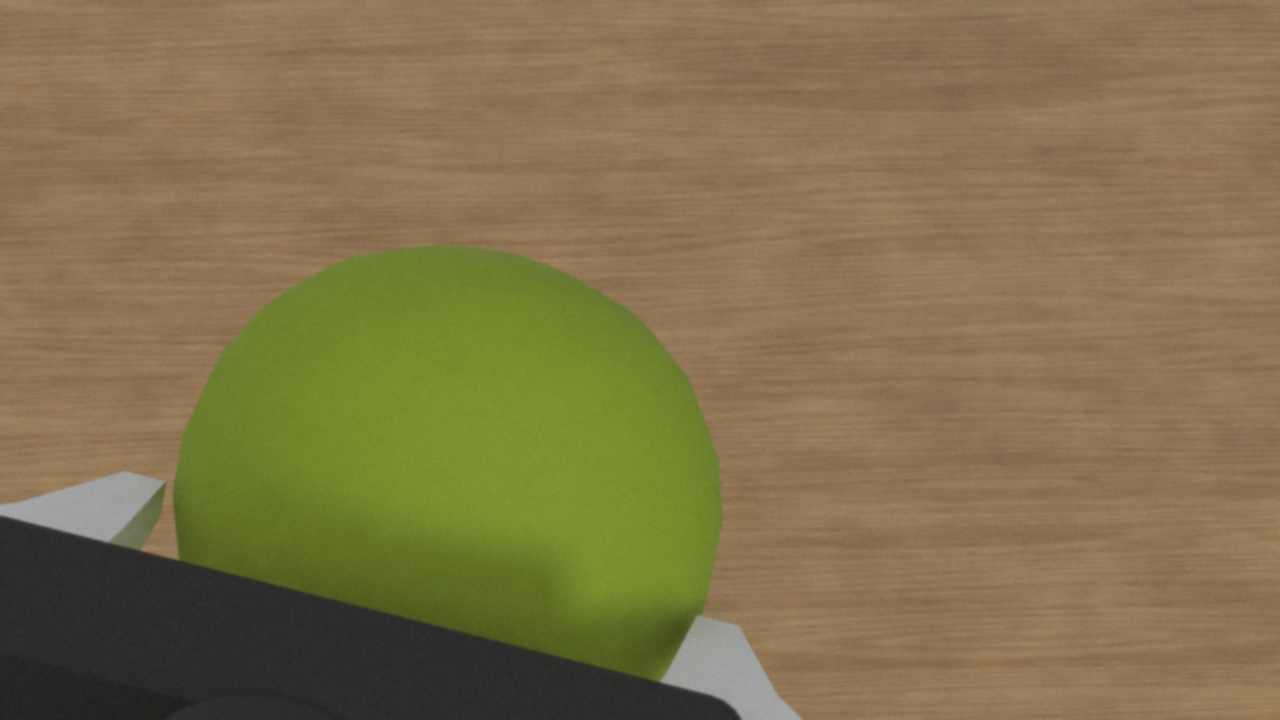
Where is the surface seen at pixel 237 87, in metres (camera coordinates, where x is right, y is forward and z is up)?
(-0.209, 2.979, 0.141)

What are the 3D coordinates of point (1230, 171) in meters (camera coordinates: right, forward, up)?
(0.301, 2.925, 0.096)

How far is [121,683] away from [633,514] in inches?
3.85

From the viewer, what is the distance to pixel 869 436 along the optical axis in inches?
107.52

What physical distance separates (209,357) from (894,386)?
1.087 feet

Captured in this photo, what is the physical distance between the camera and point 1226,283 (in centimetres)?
284.1

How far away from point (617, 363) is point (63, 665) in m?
0.112

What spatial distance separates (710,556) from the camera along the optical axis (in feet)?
2.715

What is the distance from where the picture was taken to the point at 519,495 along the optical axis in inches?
31.47

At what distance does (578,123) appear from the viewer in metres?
2.955

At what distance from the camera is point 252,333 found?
82.4 cm

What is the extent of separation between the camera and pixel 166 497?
268.4cm

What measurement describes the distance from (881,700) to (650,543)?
1.762 m

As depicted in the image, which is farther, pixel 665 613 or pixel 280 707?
pixel 665 613

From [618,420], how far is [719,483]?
0.031 meters

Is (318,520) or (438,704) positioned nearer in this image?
(438,704)

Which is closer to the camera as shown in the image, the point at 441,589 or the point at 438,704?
the point at 438,704

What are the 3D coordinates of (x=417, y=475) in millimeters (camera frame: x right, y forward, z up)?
(-31, 798, -16)

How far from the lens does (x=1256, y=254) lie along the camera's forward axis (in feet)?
9.393

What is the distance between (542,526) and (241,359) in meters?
0.054

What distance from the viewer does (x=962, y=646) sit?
2598 mm
